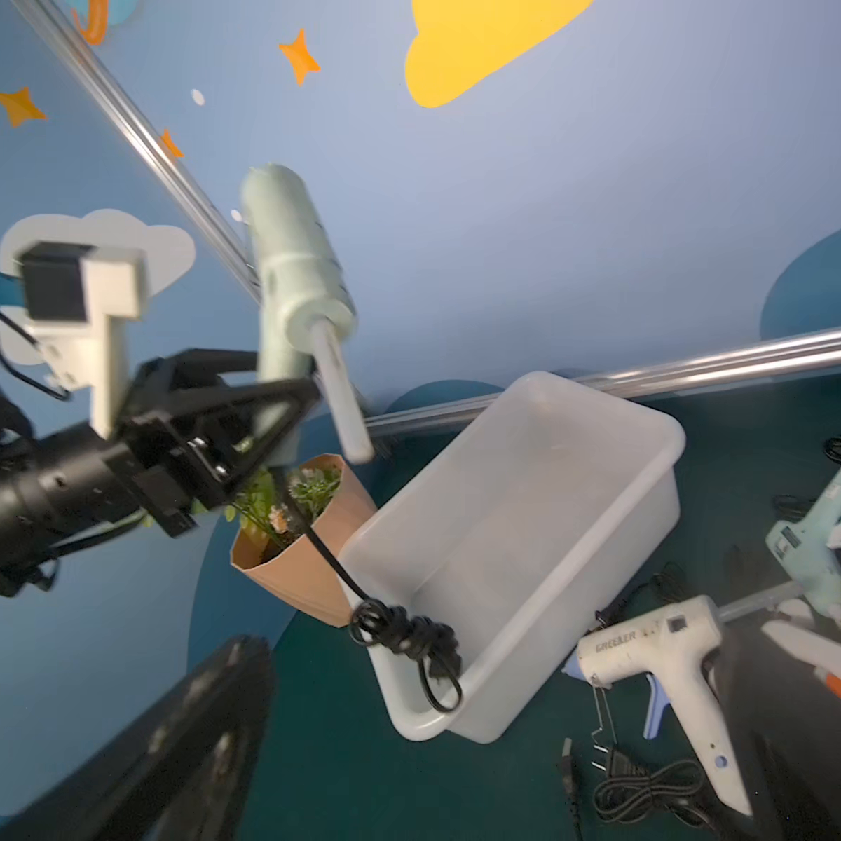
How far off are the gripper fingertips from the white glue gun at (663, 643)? 41 centimetres in a straight line.
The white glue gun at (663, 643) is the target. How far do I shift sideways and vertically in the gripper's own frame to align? Shift 16 centimetres right and 29 centimetres down.
